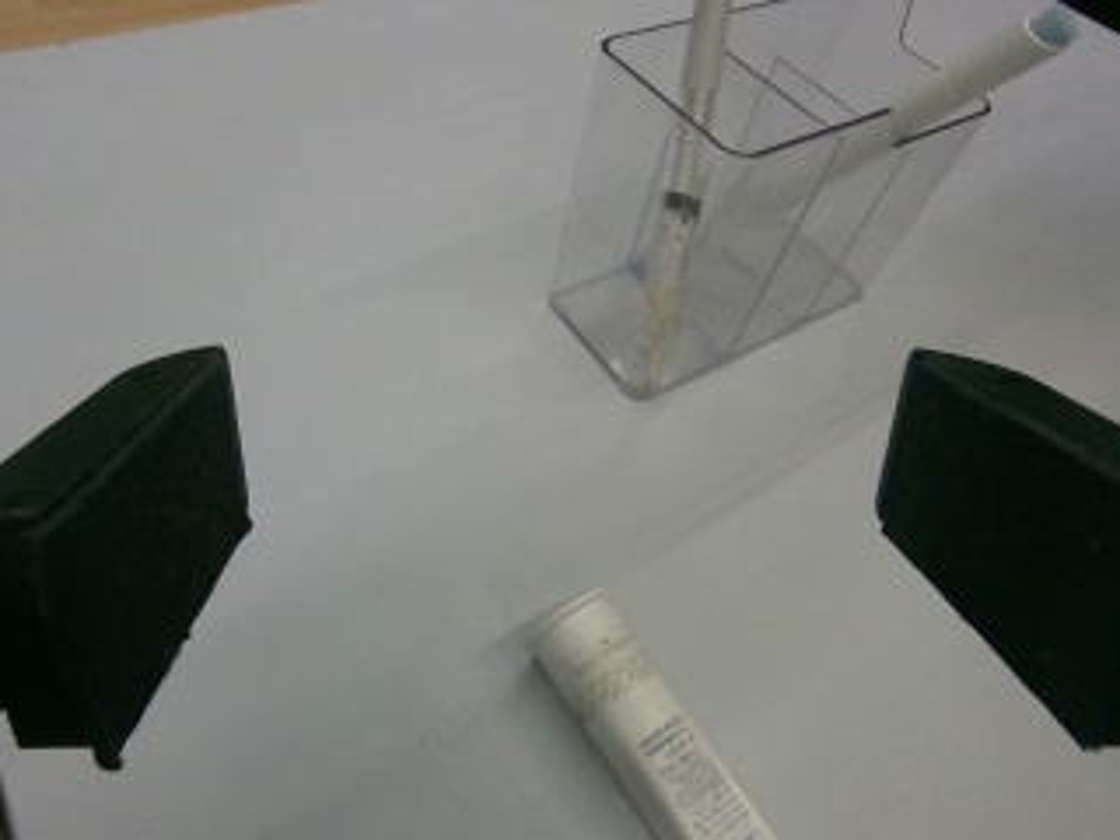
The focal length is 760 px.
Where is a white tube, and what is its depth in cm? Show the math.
Position in the image: (687, 796)
Opposite edges: (610, 763), (684, 711)
Size in pixels = √((684 − 610)² + (763 − 711)²) = 90 px
Real size ≈ 2.2 cm
Depth = focal length × real size / size in pixels = 760 × 2.2 / 90 = 18.6 cm
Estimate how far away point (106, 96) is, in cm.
34.3
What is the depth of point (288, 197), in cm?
31.5
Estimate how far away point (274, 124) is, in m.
0.34
